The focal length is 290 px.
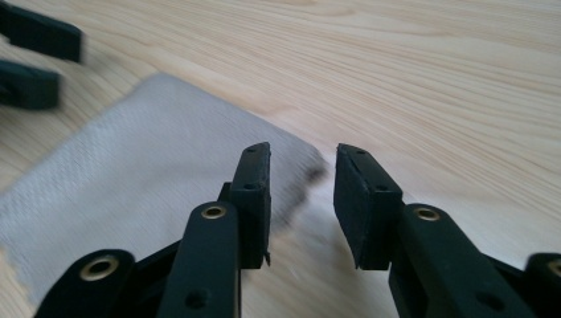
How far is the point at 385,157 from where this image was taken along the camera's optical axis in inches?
5.27

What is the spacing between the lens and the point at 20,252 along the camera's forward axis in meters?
0.137

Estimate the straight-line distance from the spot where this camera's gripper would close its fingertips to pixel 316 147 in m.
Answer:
0.034

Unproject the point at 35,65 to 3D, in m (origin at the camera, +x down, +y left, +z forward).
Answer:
(-0.075, 0.198, 0.231)

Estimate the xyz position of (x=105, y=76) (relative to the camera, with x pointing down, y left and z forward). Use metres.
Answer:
(-0.060, 0.127, 0.207)

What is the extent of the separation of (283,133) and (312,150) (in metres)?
0.019

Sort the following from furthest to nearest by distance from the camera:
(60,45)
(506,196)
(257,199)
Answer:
(60,45) → (506,196) → (257,199)

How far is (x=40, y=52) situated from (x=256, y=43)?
0.458 feet

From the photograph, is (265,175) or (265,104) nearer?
(265,175)

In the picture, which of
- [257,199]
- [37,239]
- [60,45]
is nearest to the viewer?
[257,199]

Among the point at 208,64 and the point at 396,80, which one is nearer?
the point at 396,80

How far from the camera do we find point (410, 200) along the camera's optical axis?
0.120m

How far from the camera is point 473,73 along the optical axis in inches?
6.05

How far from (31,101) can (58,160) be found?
37 mm

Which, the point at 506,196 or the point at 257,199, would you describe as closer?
the point at 257,199

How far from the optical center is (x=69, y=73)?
0.712ft

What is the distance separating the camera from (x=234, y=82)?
0.180 m

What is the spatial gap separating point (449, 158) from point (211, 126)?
0.397 ft

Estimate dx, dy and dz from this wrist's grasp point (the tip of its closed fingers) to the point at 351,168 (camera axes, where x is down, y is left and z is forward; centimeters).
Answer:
(-0.4, -1.1, -3.2)

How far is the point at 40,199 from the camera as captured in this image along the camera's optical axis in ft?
0.504

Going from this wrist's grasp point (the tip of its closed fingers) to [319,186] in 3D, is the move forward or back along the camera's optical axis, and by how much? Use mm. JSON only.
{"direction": "forward", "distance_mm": 18}

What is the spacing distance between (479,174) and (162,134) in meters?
0.160

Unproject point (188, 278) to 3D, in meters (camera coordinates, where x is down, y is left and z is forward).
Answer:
(0.020, 0.015, 0.048)

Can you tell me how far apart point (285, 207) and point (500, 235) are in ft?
0.275

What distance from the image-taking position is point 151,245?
12.8 centimetres

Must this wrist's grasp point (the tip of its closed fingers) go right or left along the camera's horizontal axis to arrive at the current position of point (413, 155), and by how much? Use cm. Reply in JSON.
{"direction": "right", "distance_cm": 5.3}

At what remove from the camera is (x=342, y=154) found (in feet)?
0.286
